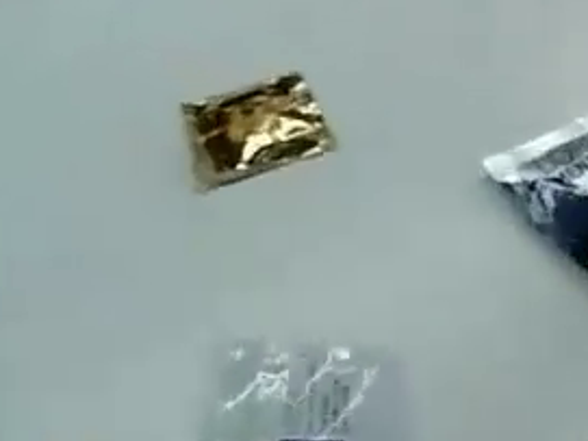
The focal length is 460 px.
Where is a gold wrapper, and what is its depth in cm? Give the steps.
Position in the image: (261, 127)
Edges: (191, 148), (320, 109)
Span in pixels = √((320 − 191)² + (148 − 109)²) = 135 px
True span ≈ 6.3 cm
Depth = focal length × true span ÷ span in pixels = 460 × 6.3 ÷ 135 = 21.5 cm
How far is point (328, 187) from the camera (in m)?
0.184
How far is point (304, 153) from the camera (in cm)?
19.4
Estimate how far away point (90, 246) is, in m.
0.174
